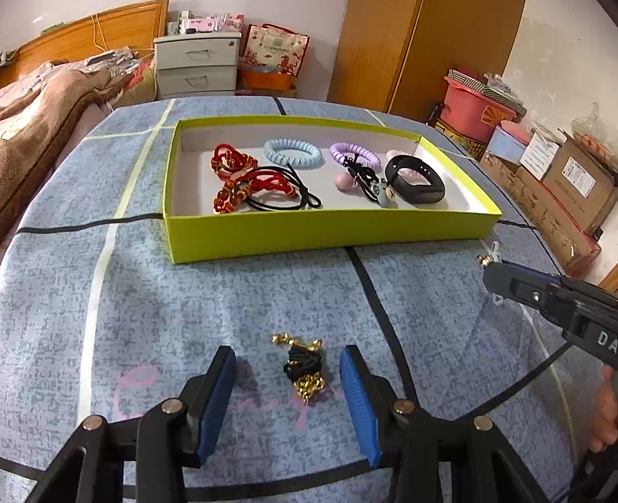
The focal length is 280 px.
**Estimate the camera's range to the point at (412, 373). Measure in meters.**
0.127 m

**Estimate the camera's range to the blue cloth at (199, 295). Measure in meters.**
0.137 m

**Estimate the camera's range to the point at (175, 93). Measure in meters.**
1.064 m

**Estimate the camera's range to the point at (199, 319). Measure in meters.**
0.128 m

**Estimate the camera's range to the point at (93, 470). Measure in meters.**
0.035 m

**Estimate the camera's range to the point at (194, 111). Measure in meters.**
0.311 m

